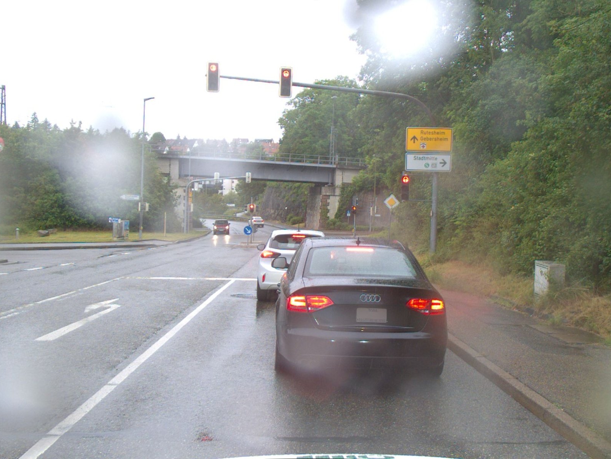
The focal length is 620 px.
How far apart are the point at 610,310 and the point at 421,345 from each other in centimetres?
564

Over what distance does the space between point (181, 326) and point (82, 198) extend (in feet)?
180

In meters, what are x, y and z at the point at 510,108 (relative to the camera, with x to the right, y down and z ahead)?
(6.87, -3.86, 20.55)

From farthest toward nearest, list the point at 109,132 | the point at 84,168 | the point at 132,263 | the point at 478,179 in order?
the point at 109,132, the point at 84,168, the point at 132,263, the point at 478,179

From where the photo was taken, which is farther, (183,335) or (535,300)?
(535,300)

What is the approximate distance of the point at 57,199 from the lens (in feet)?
193

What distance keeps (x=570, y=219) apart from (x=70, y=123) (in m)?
65.7

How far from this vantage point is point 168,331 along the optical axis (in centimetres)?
896

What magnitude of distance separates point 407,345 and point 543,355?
7.90 feet

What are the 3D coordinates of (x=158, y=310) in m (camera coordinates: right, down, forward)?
(-2.62, 1.37, 11.06)

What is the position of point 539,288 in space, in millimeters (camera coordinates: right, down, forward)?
(4464, 1077, 11696)

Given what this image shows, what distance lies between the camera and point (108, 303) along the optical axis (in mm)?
12056

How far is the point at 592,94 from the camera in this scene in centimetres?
1230

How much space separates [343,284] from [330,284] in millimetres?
127

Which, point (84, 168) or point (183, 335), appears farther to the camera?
point (84, 168)

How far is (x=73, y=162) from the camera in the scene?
64.7m

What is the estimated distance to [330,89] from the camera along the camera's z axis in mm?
21257

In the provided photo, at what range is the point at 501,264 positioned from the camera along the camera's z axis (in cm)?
1605

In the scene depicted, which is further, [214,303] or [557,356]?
[214,303]

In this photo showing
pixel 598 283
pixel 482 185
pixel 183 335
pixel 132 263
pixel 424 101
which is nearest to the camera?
pixel 183 335

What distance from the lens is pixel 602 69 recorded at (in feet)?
36.3

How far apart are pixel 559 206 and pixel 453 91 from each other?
15.3 meters

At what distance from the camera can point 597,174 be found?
11126 mm
